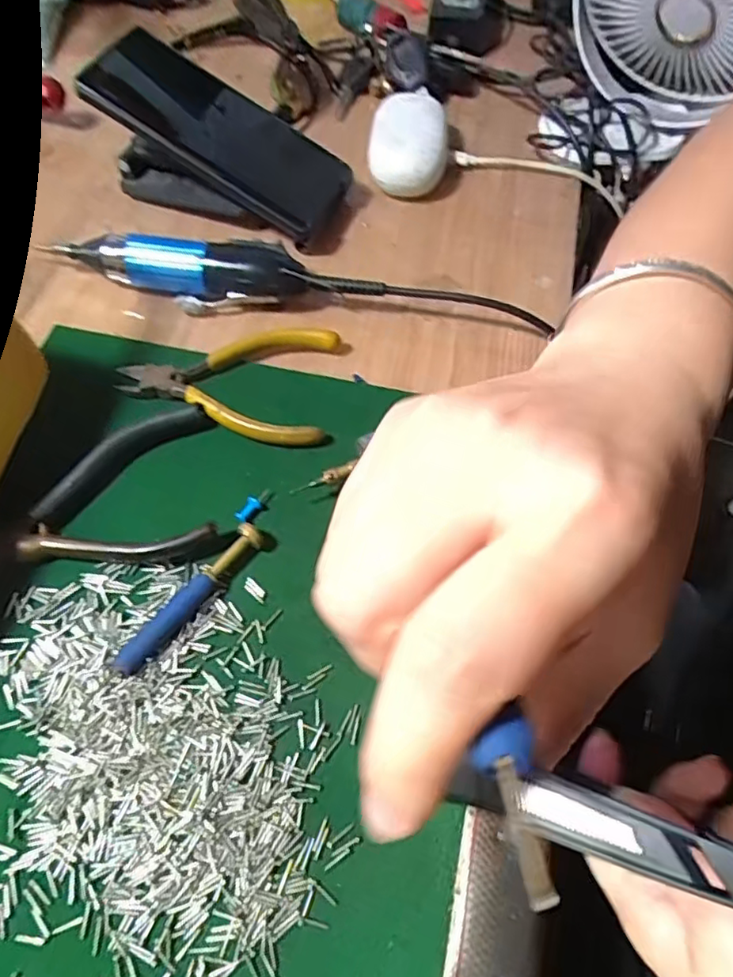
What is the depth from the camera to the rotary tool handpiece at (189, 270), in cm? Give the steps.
Opposite edges: (75, 262), (378, 283)
Real size parallel to the image plane ≈ 18.8 cm
Size in pixels = √((378 - 75)² + (283 - 262)²) = 304 px
Focal length ≈ 610 px
Depth = focal length · real size / size in pixels = 610 · 18.8 / 304 = 37.7 cm
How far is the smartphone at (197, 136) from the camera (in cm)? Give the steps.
Opposite edges: (98, 55), (337, 215)
Real size parallel to the image plane ≈ 19.0 cm
Size in pixels = √((337 - 98)² + (215 - 55)²) = 288 px
Depth = focal length · real size / size in pixels = 610 · 19.0 / 288 = 40.2 cm
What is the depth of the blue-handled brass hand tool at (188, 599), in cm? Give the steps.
Opposite edges: (258, 529), (119, 673)
Real size parallel to the image plane ≈ 9.4 cm
Size in pixels = √((258 - 119)² + (673 - 529)²) = 200 px
Depth = focal length · real size / size in pixels = 610 · 9.4 / 200 = 28.7 cm
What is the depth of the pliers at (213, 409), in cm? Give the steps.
Opposite edges: (118, 387), (342, 345)
Real size parallel to the image plane ≈ 13.0 cm
Size in pixels = √((342 - 118)² + (387 - 345)²) = 228 px
Depth = focal length · real size / size in pixels = 610 · 13.0 / 228 = 34.8 cm
